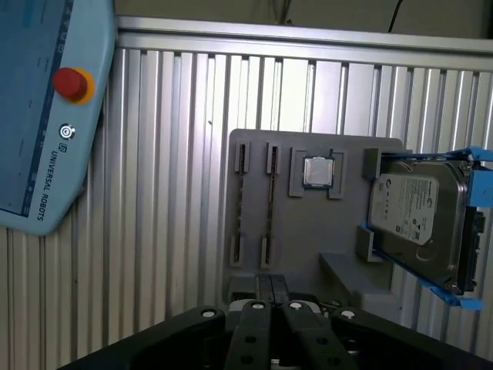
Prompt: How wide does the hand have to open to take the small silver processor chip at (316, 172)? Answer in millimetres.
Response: 33 millimetres

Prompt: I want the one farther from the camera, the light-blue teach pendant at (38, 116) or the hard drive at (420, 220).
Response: The light-blue teach pendant

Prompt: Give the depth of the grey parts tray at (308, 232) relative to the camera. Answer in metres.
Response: 0.369 metres

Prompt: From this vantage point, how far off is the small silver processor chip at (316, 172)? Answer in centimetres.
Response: 35.1 centimetres

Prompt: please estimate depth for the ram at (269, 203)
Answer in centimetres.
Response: 36.3 centimetres

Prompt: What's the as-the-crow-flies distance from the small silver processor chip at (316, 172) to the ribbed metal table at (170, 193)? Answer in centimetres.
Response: 17.5 centimetres

